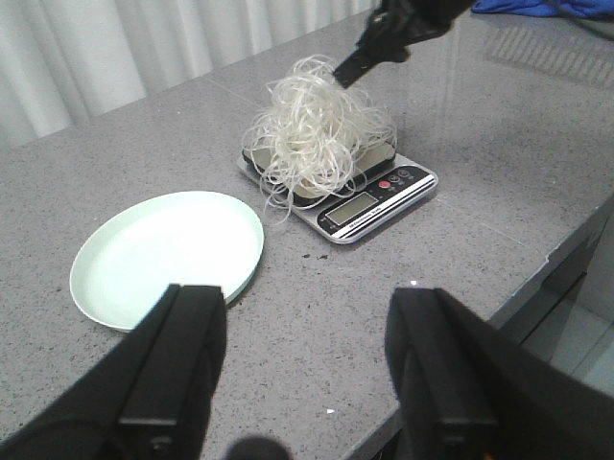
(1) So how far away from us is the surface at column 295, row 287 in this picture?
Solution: Depth: 42.8 cm.
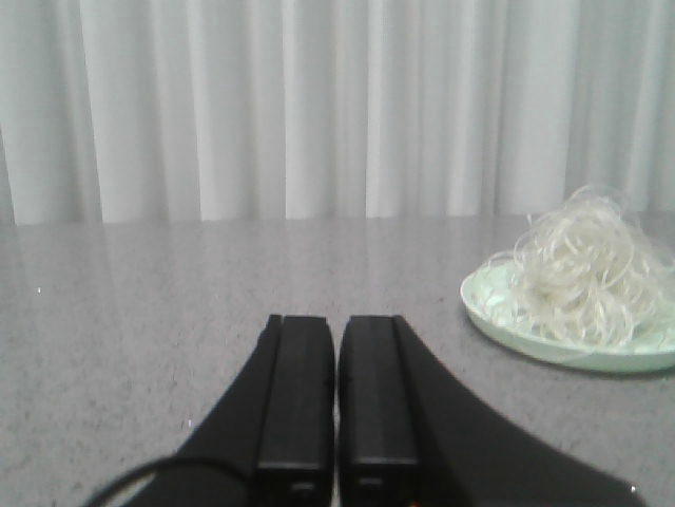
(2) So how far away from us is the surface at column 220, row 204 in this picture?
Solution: Depth: 80.6 cm.
